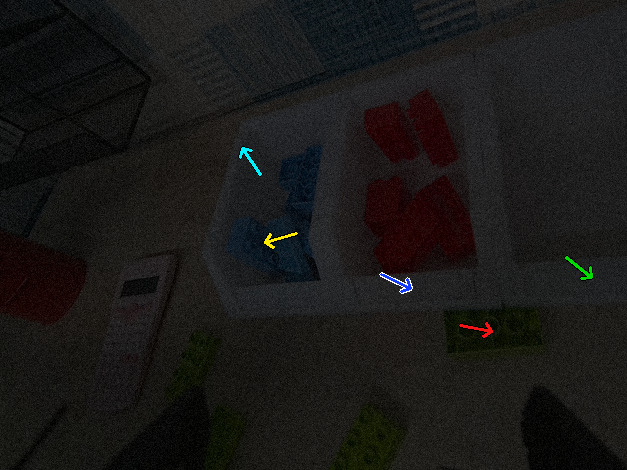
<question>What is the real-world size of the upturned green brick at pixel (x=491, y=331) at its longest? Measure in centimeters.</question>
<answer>6.3</answer>
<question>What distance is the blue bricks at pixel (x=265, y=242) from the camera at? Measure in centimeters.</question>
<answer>35.8</answer>
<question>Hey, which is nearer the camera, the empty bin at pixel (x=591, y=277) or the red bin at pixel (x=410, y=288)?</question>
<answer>empty bin</answer>
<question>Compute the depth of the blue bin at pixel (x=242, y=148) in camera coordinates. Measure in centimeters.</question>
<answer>38.3</answer>
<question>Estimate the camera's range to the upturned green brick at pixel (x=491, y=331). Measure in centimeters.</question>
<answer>26.3</answer>
